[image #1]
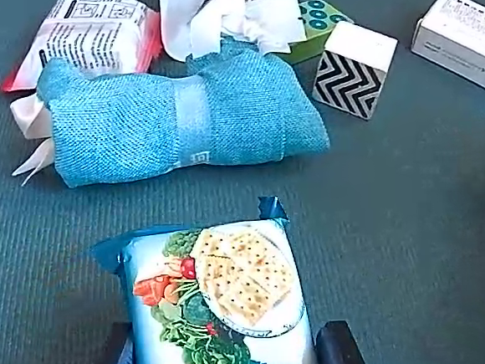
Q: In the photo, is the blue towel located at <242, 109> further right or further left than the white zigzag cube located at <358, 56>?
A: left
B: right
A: A
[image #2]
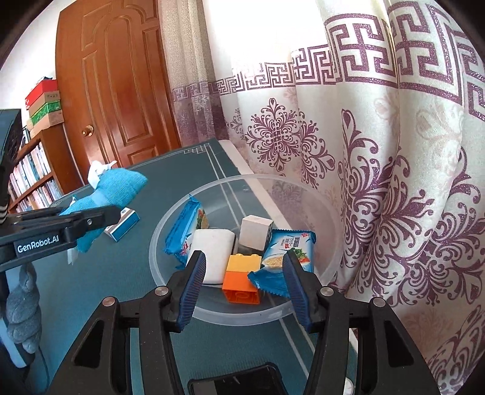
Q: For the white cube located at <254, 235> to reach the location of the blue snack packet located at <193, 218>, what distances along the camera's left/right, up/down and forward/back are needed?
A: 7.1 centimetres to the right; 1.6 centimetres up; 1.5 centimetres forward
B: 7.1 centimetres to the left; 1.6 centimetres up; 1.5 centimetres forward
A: B
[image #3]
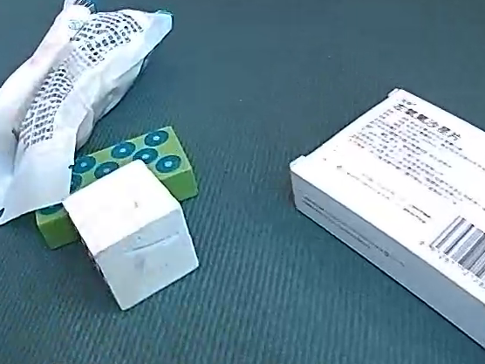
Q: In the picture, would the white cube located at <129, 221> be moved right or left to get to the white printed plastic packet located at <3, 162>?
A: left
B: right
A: A
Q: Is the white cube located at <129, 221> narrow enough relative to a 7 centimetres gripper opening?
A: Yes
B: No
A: A
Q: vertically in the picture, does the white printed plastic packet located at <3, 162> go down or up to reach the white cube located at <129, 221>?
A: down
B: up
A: A
